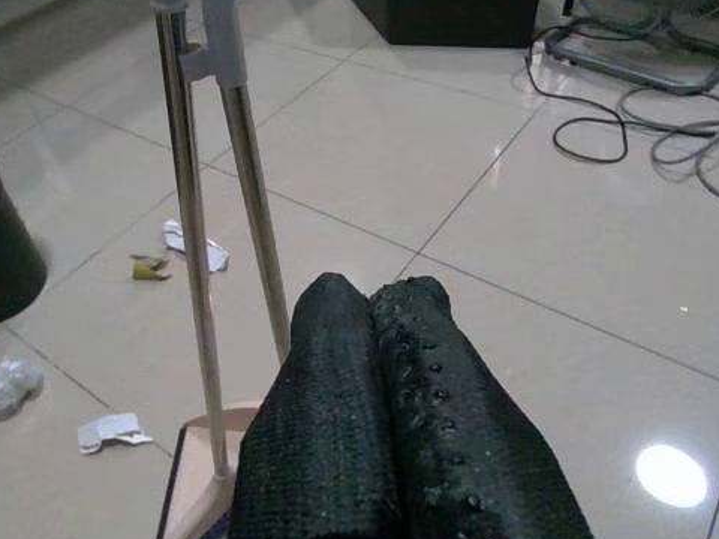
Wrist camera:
(1) What's nearer the camera in this picture, the surface at [411, 267] or the surface at [253, 175]?
Solution: the surface at [253, 175]
(2) Estimate, in the real 3D scene, the distance from the surface at [129, 288] to the surface at [253, 175]. (Unit: inches)
Solution: about 28.5 inches
(3) Of the surface at [129, 288] and the surface at [180, 508], is the latter farther from the camera? (Y/N)
Solution: N
(4) Nearer to camera: the surface at [647, 99], or the surface at [691, 328]?
Solution: the surface at [691, 328]
